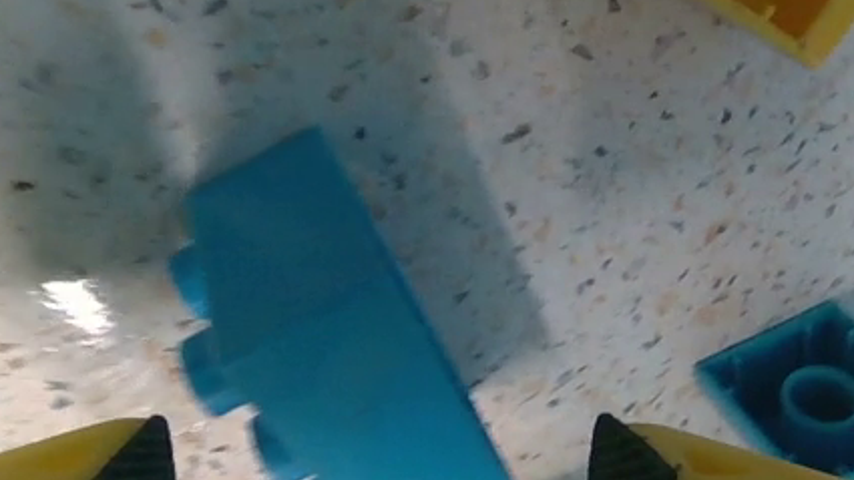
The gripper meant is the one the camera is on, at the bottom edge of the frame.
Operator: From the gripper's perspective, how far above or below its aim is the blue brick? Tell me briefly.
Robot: Around 1.7 centimetres up, I think.
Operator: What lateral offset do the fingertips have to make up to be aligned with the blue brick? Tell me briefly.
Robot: Probably 0.5 centimetres to the left.
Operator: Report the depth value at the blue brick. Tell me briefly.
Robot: The camera is 8.1 centimetres from the blue brick.
